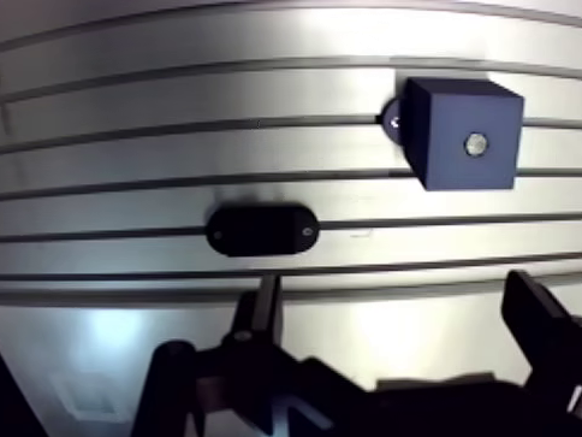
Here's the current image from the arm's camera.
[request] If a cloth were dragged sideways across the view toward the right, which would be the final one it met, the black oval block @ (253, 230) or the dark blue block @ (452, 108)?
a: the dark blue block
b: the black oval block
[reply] a: the dark blue block
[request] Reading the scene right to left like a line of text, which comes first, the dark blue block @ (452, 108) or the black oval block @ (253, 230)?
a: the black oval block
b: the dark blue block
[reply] b: the dark blue block
